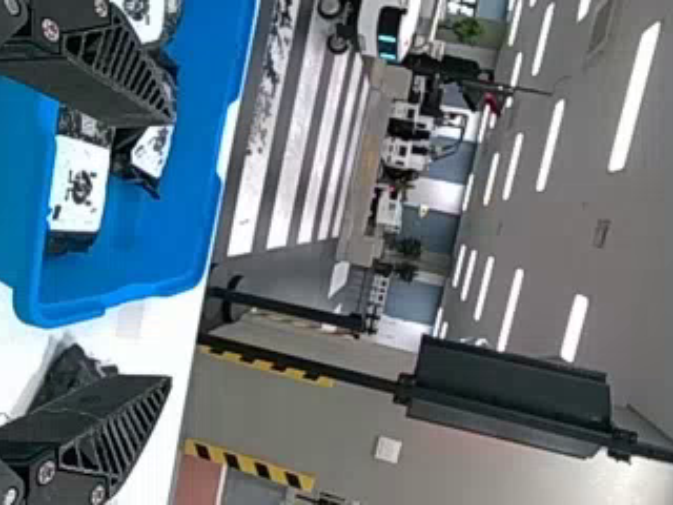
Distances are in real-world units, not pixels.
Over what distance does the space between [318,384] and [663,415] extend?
83.46 inches

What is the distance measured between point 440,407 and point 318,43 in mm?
2962

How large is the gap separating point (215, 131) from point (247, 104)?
7.214 ft

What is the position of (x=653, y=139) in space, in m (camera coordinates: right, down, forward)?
(2.584, -0.922, 3.675)

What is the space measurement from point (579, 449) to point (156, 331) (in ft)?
5.696

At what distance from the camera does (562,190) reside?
5.412 metres

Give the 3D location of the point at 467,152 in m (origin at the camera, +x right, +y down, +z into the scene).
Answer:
(2.977, -2.270, 10.288)

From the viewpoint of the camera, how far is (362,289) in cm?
1019.8

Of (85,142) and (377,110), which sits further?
(377,110)

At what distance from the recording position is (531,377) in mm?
1718

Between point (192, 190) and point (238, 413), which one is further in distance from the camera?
point (238, 413)

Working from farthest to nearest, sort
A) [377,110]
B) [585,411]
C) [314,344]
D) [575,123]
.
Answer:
[377,110]
[575,123]
[314,344]
[585,411]

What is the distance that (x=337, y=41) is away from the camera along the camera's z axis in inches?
150.61

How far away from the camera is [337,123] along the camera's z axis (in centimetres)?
489.9

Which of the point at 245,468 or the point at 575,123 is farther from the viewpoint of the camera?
the point at 575,123

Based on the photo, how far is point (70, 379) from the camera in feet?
1.313

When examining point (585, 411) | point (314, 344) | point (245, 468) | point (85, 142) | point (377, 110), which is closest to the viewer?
point (85, 142)

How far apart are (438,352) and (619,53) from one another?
463.0 centimetres

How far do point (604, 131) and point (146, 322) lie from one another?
5.232m

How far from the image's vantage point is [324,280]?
6.389 meters

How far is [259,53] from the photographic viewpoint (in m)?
2.529

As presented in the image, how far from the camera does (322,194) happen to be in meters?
4.980

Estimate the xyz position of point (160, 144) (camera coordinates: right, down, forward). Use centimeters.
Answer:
(-16.5, -10.2, 42.7)
